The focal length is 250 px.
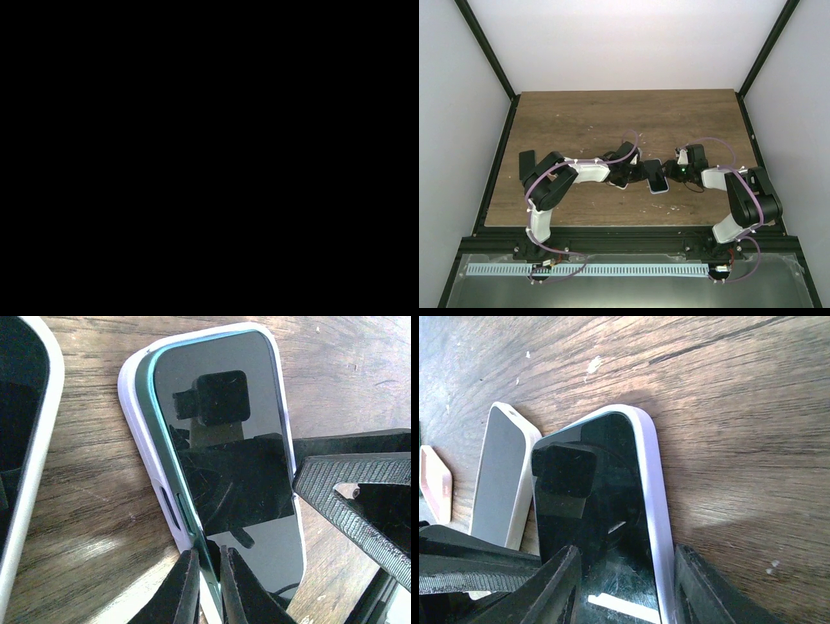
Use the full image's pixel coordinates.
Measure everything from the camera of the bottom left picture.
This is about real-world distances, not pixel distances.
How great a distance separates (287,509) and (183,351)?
0.08m

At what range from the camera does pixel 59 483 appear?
0.07 m

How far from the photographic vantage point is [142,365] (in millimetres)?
74

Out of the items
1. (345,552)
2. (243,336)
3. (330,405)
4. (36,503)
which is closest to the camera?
(36,503)

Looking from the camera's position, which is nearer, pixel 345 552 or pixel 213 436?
pixel 213 436

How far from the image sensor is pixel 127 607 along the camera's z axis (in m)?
0.09

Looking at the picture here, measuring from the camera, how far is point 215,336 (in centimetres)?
8.4

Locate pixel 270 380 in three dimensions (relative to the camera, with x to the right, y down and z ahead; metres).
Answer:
(0.025, -0.038, 0.103)

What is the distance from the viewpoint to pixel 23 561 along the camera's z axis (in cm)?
7.0

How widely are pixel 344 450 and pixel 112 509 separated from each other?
4.64 inches

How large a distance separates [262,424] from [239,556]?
0.05 metres

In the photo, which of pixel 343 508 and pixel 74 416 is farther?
pixel 343 508

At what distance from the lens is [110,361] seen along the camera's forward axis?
3.08 inches

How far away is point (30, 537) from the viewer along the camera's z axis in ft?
0.23

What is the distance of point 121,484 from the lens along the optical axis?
0.282ft

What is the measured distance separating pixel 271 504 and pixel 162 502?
4.8 cm

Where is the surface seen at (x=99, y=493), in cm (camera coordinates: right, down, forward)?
(-3.5, 0.7, 8.1)

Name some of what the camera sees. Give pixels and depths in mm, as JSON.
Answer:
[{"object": "pale phone case", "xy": [138, 425], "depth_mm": 79}]
